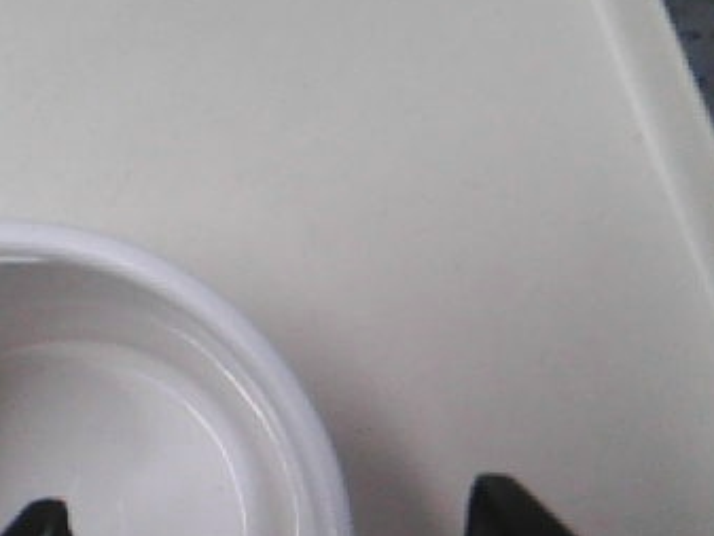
Seen from the camera, pixel (382, 416) lies at a depth of twenty-three centimetres.
Seen from the camera, pixel (539, 255) lies at a depth of twenty-four centimetres.
Seen from the camera, pixel (437, 70) lies at a depth of twenty-four centimetres.
Seen from the camera, pixel (1, 517) lies at a depth of twenty-one centimetres.
Seen from the camera, pixel (501, 164) lies at a depth of twenty-four centimetres.
Seen from the camera, pixel (340, 263) lies at a depth of twenty-three centimetres.
From where the picture was taken, pixel (253, 443) is about twenty-two centimetres away.
The estimated distance from pixel (501, 164) to pixel (340, 263) is four centimetres.
